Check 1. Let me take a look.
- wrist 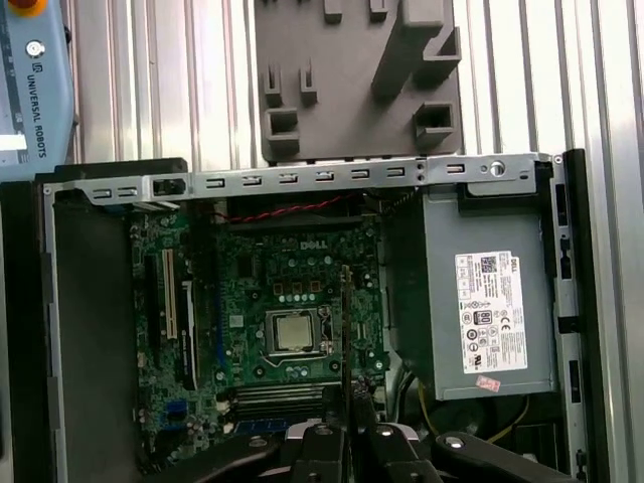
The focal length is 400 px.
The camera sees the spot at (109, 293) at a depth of 33.6 cm.
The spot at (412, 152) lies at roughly 41.3 cm from the camera.
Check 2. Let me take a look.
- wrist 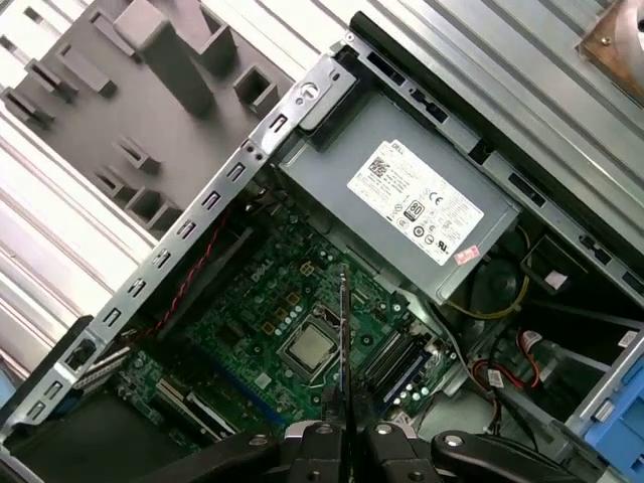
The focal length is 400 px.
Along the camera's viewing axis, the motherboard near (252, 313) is 38.5 cm out.
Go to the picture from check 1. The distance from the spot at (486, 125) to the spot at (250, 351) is 33.9 cm.
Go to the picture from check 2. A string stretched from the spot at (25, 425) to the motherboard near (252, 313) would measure 18.9 cm.
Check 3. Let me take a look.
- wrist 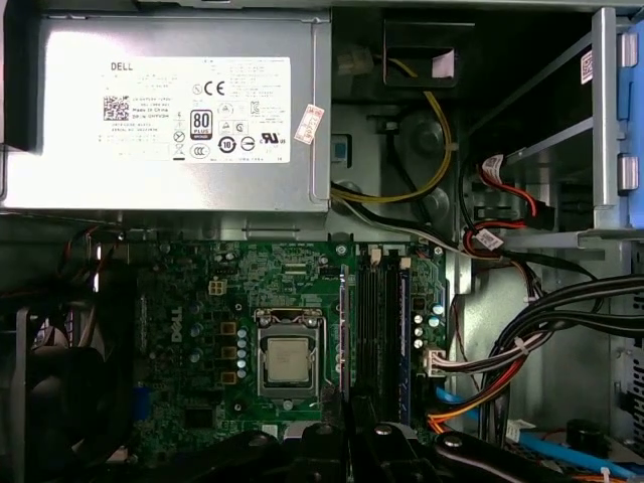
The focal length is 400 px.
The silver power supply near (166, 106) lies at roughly 15.7 cm from the camera.
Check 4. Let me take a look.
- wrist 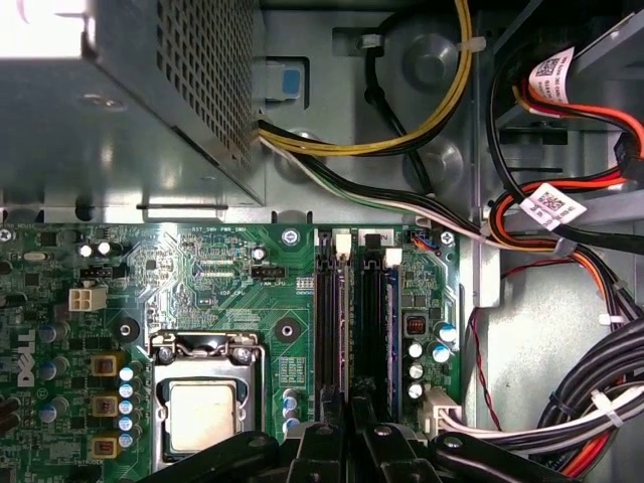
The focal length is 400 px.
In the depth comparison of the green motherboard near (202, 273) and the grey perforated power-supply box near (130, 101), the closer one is the grey perforated power-supply box.
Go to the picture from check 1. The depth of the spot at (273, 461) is 10.3 cm.
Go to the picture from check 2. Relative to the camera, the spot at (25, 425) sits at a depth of 24.0 cm.
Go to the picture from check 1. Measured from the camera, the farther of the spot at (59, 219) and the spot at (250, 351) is the spot at (250, 351).
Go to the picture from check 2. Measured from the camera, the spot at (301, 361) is 38.1 cm away.
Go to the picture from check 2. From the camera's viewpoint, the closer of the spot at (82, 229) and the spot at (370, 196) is the spot at (370, 196).
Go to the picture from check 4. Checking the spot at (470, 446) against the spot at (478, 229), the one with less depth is the spot at (470, 446).
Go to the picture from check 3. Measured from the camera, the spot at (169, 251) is 29.7 cm away.
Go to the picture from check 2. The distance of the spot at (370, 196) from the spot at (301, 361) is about 20.1 cm.
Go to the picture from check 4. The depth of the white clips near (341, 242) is 16.9 cm.
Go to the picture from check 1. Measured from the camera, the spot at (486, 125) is 42.0 cm away.
